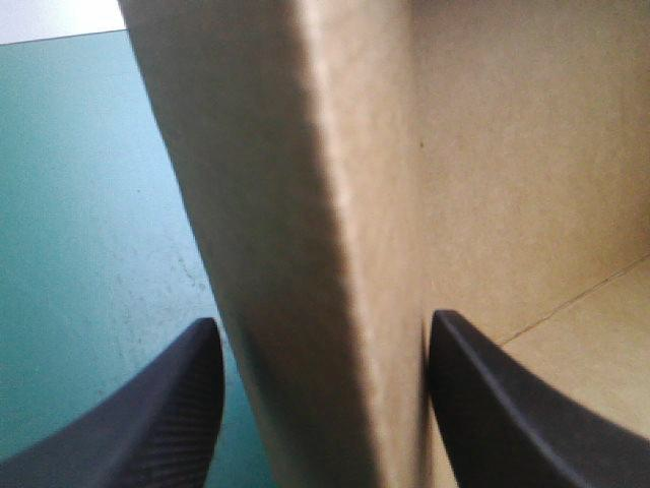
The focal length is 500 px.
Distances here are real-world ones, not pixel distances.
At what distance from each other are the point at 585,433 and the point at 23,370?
1.234 feet

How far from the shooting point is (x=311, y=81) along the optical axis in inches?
2.52

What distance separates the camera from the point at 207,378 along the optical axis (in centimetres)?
10.3

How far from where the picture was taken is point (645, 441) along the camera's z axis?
67mm

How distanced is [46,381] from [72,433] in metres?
0.327

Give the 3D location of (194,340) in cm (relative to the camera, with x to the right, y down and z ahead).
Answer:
(-2.5, 2.4, 10.1)

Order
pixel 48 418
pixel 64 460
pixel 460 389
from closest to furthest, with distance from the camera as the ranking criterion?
1. pixel 64 460
2. pixel 460 389
3. pixel 48 418

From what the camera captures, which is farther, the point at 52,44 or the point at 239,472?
the point at 52,44

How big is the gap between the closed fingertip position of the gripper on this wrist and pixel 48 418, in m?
0.304

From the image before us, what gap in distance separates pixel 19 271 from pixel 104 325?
7.6cm

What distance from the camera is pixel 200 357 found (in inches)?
3.88

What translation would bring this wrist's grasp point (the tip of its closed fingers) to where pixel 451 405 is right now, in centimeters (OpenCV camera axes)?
(2.5, 0.6, -1.8)

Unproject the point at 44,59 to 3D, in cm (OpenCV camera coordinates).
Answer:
(-25.4, -14.6, 46.6)

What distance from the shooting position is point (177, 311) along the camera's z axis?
39.0 cm

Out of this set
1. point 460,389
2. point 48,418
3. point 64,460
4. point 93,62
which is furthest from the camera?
point 93,62

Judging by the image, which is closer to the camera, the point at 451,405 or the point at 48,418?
the point at 451,405

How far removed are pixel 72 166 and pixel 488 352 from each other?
1.358ft

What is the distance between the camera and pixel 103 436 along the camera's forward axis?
7.1cm

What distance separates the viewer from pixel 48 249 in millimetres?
390

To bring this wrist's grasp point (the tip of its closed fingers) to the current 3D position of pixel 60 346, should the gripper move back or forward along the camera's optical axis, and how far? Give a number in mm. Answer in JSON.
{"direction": "forward", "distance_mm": 241}

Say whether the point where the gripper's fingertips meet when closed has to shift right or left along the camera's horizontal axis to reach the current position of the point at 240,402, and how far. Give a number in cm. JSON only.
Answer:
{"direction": "left", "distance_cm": 6.0}

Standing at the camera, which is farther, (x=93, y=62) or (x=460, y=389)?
(x=93, y=62)

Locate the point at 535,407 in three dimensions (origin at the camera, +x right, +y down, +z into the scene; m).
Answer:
(0.033, 0.029, 0.077)

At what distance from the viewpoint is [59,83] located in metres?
0.457

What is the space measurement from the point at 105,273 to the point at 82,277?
0.62 inches

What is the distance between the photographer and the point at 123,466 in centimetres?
6.4
